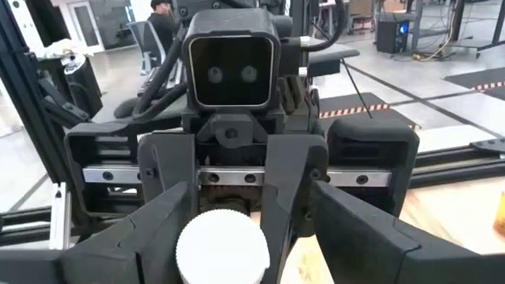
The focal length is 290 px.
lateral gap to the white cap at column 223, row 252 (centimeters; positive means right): -1.1
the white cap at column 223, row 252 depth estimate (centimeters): 7.9
